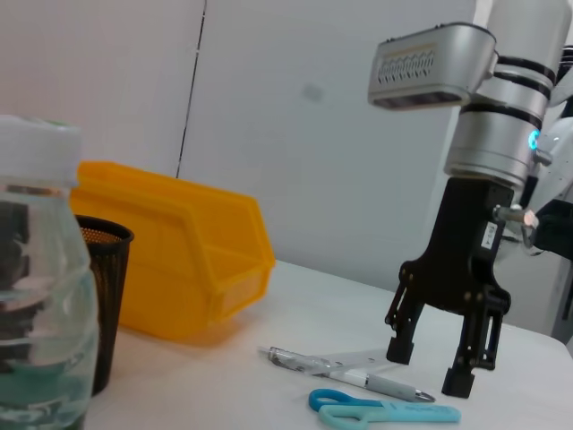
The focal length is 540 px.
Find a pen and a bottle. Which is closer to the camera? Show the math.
Pen: pixel (356, 378), depth ≈ 45.2 cm
Bottle: pixel (48, 297), depth ≈ 17.0 cm
Compare the depths: 17.0 < 45.2
Closer: bottle
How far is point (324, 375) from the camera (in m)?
0.454
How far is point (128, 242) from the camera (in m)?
0.353
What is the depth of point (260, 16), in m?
0.826
